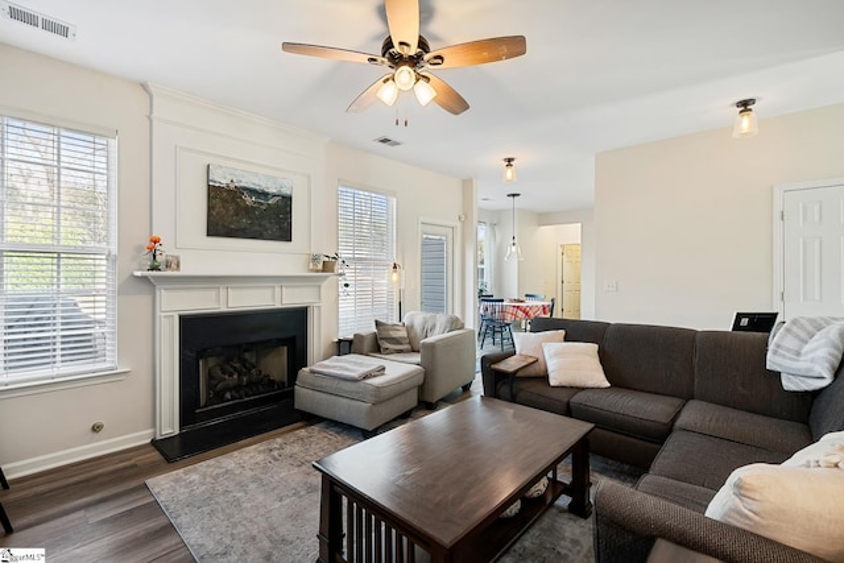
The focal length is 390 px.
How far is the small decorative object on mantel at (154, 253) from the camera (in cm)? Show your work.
Edges: (153, 234), (155, 271)
Physical size ≈ 28.0 cm
Size in the image = √((155 - 153)² + (271 - 234)²) = 37 px
Distance = focal length · physical size / size in the image = 390 · 28.0 / 37 = 295.1 cm
